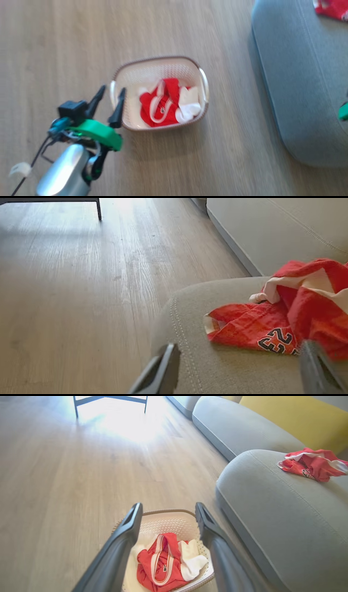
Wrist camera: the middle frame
true distance the surface at (85, 212) to the surface at (91, 318):
0.94 m
true distance the surface at (179, 322) to the surface at (204, 274):
0.81 m
true distance the surface at (127, 237) to the surface at (324, 205):
0.92 m
camera-to-surface at (324, 205) distance:
0.86 m
distant one of the surface at (204, 274), the surface at (179, 322):
The surface at (204, 274)
the surface at (91, 318) or the surface at (85, 212) farther away:
The surface at (85, 212)
